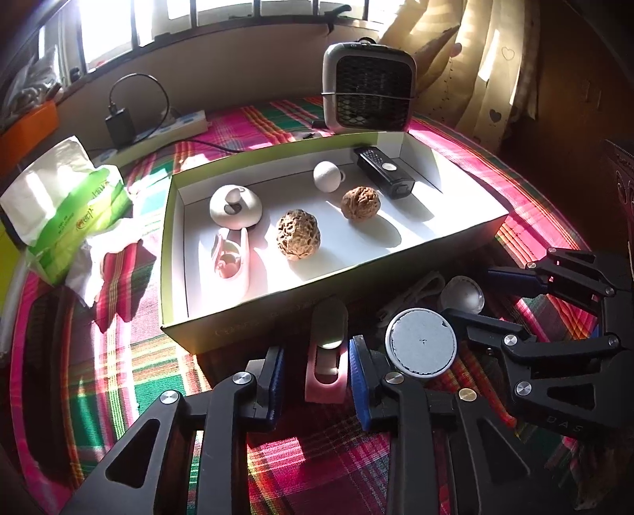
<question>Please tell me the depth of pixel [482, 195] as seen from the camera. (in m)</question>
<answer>0.167 metres</answer>
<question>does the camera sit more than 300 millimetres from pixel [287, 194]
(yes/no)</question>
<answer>No</answer>
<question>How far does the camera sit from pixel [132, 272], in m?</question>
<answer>0.152 metres</answer>
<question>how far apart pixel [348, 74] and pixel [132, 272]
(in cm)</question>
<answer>30.1 centimetres</answer>
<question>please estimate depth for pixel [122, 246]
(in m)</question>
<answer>0.156 metres</answer>
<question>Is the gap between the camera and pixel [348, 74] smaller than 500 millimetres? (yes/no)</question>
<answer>Yes</answer>
